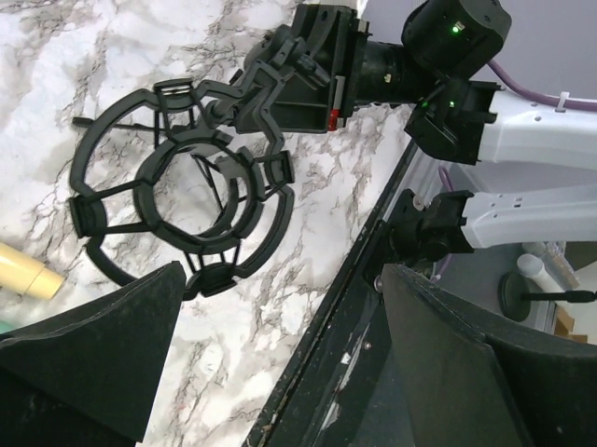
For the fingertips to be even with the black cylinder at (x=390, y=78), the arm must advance 9.5 inches.
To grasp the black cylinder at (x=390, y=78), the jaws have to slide right.
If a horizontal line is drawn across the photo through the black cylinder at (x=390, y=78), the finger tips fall below it.
